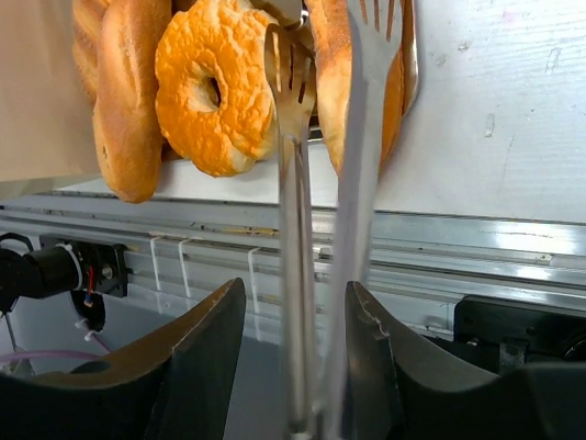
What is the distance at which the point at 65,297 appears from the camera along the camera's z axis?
66.6 centimetres

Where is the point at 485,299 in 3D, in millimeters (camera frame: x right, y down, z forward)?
(131, 54, 283)

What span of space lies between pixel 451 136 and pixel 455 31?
64 mm

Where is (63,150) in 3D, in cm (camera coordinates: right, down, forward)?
(-22.9, -6.8, 44.1)

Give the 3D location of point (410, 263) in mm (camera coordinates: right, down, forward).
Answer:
(91, 34, 326)

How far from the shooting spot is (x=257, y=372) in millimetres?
441

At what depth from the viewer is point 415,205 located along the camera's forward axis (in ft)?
1.00

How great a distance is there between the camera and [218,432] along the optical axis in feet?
0.36

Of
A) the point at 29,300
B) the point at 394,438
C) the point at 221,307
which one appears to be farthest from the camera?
the point at 29,300

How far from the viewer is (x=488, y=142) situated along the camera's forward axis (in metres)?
0.27

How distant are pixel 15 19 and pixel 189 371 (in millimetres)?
458

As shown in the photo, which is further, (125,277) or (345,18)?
(125,277)

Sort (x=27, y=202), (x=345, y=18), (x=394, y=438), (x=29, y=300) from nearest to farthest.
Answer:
(x=394, y=438), (x=345, y=18), (x=27, y=202), (x=29, y=300)

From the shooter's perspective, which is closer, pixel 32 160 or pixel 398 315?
pixel 398 315

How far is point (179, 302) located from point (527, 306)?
36.0cm

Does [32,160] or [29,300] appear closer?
[32,160]

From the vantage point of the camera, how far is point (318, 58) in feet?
0.90

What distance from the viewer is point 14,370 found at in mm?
796

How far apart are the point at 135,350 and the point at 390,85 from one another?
0.22 m

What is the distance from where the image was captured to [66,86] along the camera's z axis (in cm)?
45.1

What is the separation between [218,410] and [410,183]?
9.12 inches

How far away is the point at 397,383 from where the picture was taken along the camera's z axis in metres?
0.07

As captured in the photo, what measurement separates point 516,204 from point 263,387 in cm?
30.7
